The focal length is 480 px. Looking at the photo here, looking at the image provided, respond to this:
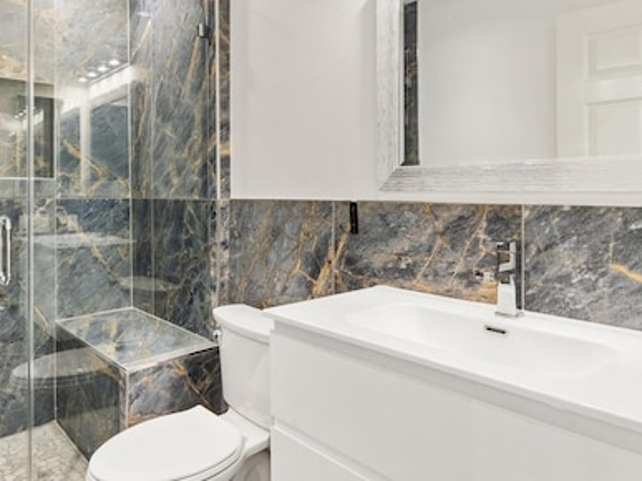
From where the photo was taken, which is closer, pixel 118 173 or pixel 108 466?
pixel 108 466

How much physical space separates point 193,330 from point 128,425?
57cm

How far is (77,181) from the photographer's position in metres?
2.44

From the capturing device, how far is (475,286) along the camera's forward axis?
57.8 inches

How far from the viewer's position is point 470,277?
1477 mm

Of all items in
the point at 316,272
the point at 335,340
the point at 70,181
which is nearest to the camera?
the point at 335,340

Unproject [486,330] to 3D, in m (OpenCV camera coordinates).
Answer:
(0.41, 0.23, 1.35)

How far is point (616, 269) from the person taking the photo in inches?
49.4

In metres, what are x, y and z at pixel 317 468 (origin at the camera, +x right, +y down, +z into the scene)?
(-0.02, 0.57, 1.29)

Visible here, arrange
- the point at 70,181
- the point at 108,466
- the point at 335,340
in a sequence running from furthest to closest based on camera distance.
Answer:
the point at 70,181 > the point at 108,466 > the point at 335,340

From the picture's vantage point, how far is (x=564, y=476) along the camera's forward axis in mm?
904

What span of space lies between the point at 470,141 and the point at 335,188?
0.51 metres

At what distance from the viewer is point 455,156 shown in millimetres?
1473

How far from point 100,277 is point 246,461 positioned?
1.42 m

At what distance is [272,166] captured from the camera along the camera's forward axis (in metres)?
2.00

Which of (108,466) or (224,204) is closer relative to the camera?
(108,466)

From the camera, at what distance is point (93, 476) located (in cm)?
140

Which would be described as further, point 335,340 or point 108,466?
point 108,466

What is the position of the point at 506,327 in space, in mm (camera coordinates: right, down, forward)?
(447, 209, 1312)

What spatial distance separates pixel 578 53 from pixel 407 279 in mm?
769

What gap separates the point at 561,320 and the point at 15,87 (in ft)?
7.61

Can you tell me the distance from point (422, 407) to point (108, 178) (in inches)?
86.3

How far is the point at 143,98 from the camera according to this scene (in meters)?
2.55
